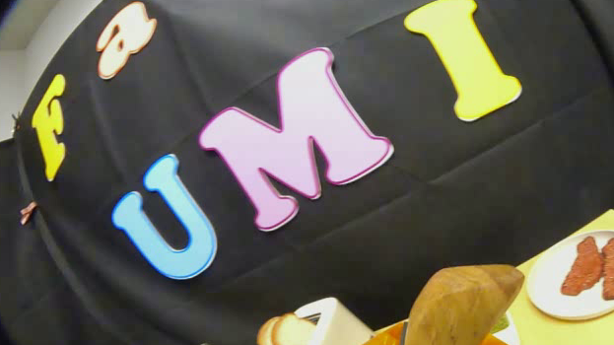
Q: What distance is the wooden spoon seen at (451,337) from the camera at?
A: Close to 7.6cm.
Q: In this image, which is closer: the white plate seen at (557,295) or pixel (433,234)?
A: The white plate seen at (557,295), by the look of it.
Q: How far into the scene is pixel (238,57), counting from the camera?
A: 69.1cm or so.
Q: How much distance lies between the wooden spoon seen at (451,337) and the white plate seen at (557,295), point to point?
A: About 45.2cm, straight-line.
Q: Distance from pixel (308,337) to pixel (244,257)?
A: It comes to 33.0cm.
